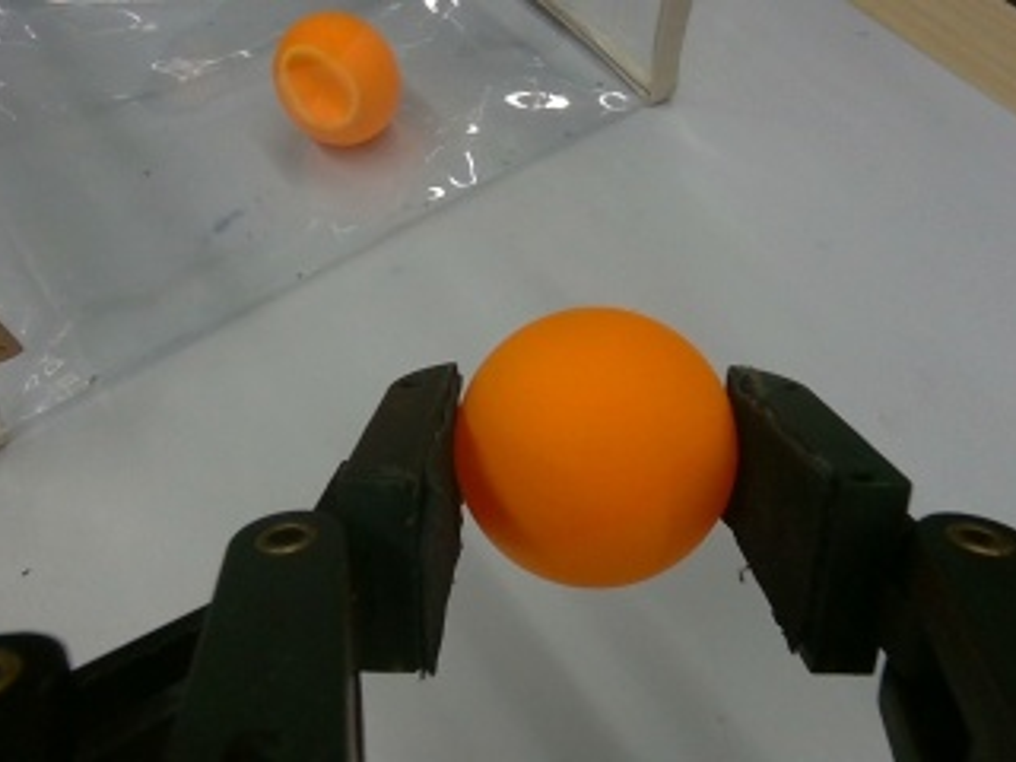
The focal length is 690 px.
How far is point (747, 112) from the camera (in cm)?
25.4
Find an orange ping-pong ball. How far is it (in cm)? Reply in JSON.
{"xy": [338, 74], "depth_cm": 20.8}
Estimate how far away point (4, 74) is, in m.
0.249
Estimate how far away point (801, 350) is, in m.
0.206
